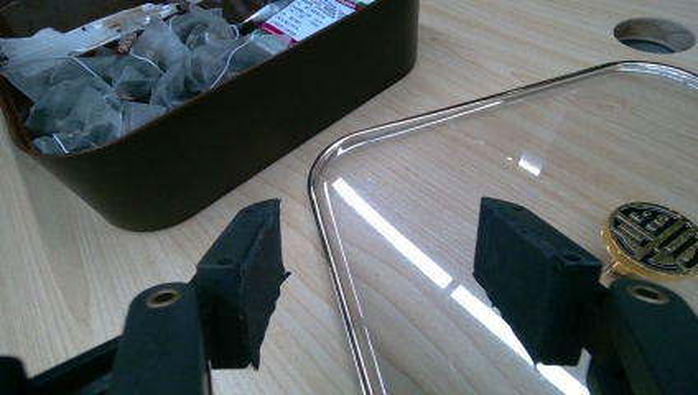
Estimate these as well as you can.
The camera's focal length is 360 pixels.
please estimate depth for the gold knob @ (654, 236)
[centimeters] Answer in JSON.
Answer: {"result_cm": 14}
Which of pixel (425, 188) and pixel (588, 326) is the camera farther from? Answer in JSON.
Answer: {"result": "pixel (425, 188)"}
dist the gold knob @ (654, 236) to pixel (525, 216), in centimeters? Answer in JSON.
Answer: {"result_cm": 9}
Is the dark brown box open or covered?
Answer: Open
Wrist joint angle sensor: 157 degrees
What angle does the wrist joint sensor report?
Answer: The wrist joint sensor reports 157 degrees.
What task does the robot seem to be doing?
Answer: Handling the box's clear lid
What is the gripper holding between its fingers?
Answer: The gripper isn't holding anything; there is a gap between its fingers.
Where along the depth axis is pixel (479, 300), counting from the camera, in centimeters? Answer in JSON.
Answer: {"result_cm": 16}
